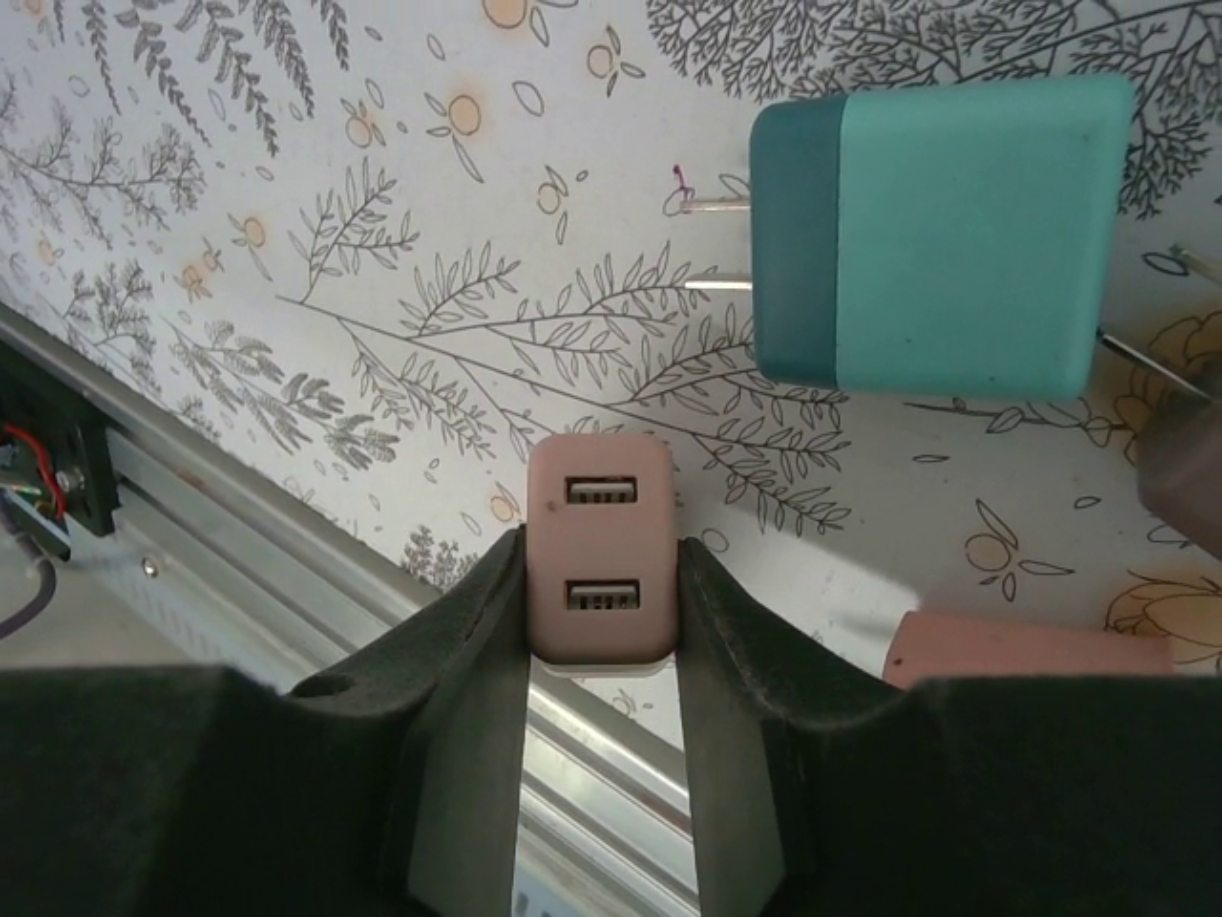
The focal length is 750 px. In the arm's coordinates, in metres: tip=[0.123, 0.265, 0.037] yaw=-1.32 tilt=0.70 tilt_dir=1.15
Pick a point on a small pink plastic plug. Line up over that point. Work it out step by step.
Small pink plastic plug: at (600, 574)
Spot straight below the gripper: (673, 496)
Offset right in the image ≈ 0.009 m (as if seen from straight overhead; perspective puts the point's pixel left of the landing spot)
Offset up in the image ≈ 0.008 m (as if seen from straight overhead; perspective puts the point's pixel below the landing spot)
Image right, in the arm's axes = (cos(yaw), sin(yaw)) = (cos(-1.32), sin(-1.32)) = (0.248, -0.969)
Image up, in the arm's axes = (-sin(yaw), cos(yaw)) = (0.969, 0.248)
Move = offset right × image right + offset up × image up = 0.009 × (0.248, -0.969) + 0.008 × (0.969, 0.248) = (0.010, -0.007) m
New position = tip + move = (0.123, 0.265) + (0.010, -0.007) = (0.133, 0.258) m
Distance to move = √(0.010² + (-0.007)²) = 0.012 m
Lined up before moving (within 0.02 m)? 0.012 < 0.02, so yes
